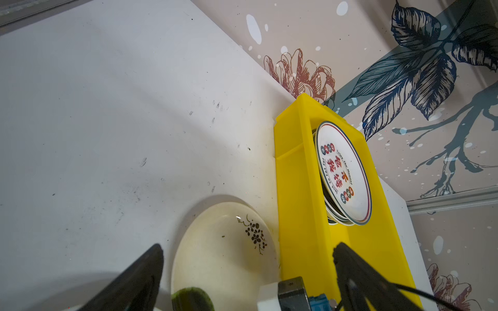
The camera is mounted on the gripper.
[INFO] claw alignment to the cream floral plate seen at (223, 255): left: 0.030 metres / down: 0.132 metres
[INFO] jaw tip to the yellow plastic bin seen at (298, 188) distance: 0.217 metres
[INFO] forward reach from the jaw tips to the cream floral plate: 0.089 metres
